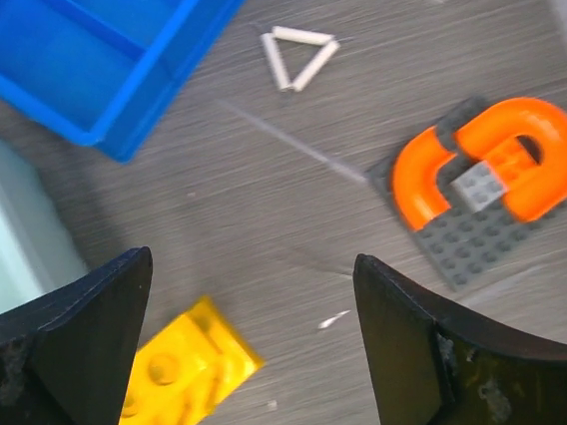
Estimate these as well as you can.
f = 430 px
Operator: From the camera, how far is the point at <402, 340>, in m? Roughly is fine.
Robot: 0.10 m
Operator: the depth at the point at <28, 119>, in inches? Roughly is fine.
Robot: 15 in
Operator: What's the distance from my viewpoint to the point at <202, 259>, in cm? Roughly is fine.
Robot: 38 cm
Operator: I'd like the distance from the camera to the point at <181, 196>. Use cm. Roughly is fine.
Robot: 38 cm
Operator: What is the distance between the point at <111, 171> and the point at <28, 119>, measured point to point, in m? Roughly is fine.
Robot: 0.09 m
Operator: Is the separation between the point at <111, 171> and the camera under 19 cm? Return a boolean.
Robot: false
